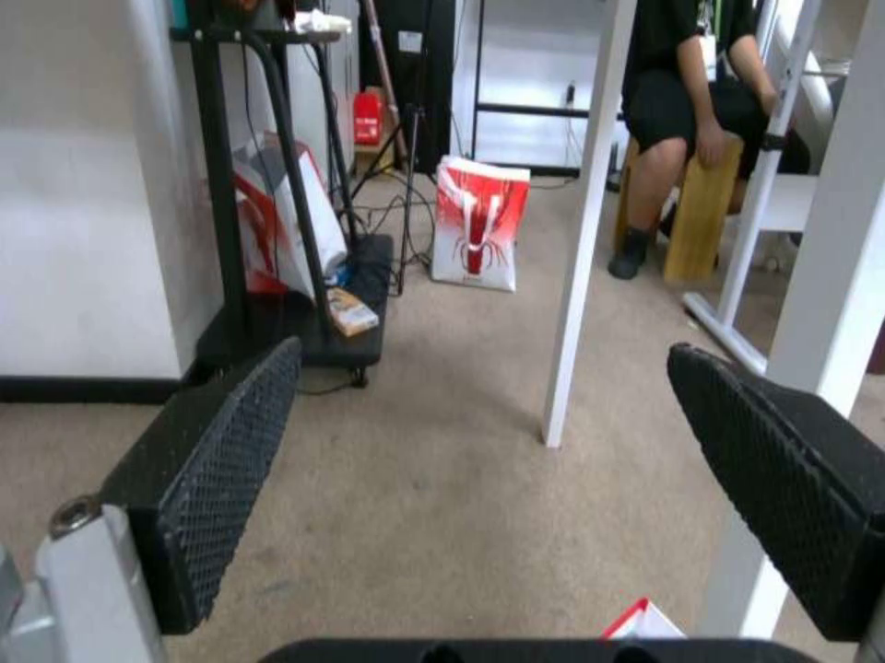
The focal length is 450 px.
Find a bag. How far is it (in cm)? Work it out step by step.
Location: (480, 199)
Edges: (437, 218), (518, 229)
Size in pixels = √((518 − 437)² + (229 − 218)²) = 82 px
Actual size ≈ 26.2 cm
Depth = focal length × actual size ÷ size in pixels = 450 × 26.2 ÷ 82 = 143.8 cm
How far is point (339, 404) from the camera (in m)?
1.007
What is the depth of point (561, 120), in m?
2.721
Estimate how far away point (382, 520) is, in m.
0.780
